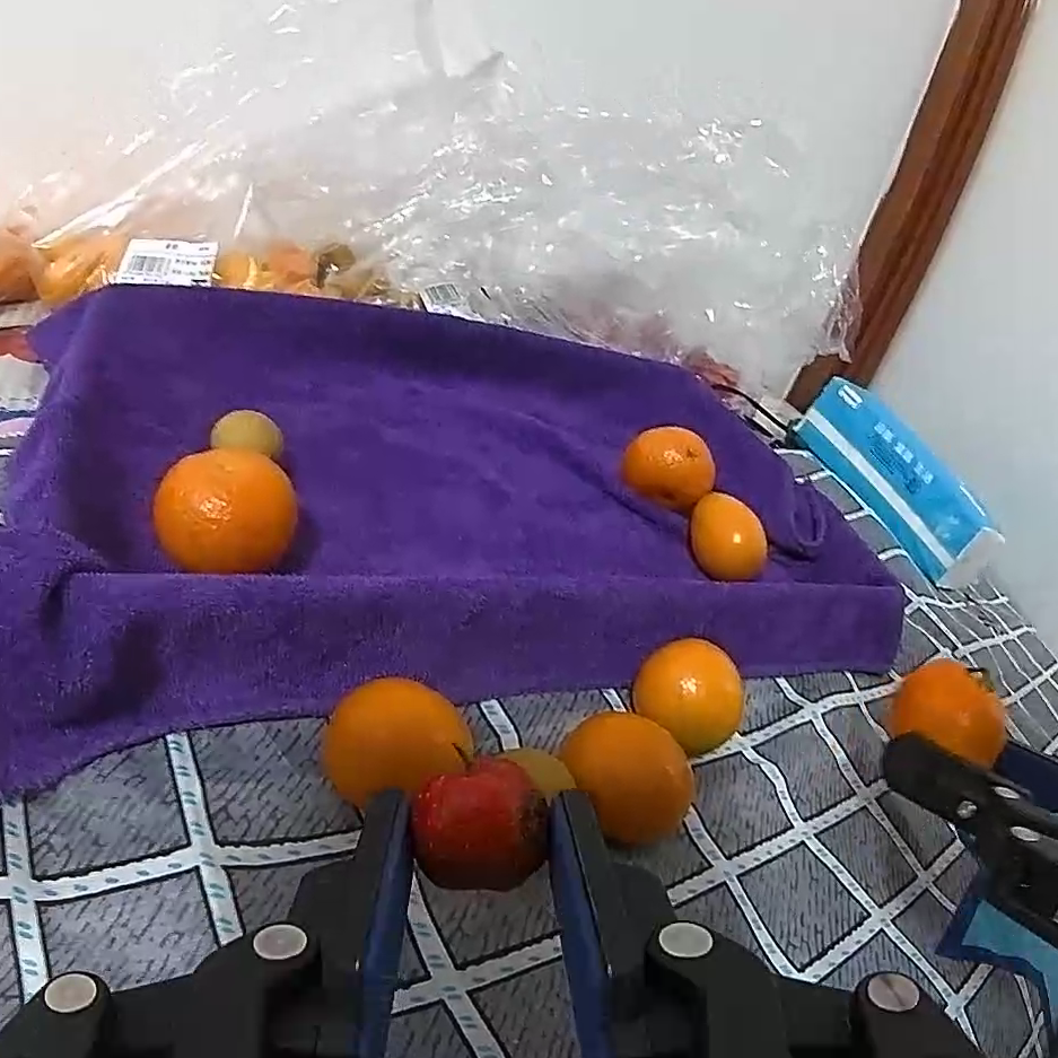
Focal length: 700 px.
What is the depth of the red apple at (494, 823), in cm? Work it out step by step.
Actual span ≈ 2.2 cm
Edges: (411, 823), (545, 823)
Apparent span = 545 − 411 = 134 px
Distance = focal length × actual span ÷ apparent span = 700 × 2.2 ÷ 134 = 11.5 cm
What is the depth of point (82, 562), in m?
0.129
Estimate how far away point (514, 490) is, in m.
0.277
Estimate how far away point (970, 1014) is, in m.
0.146
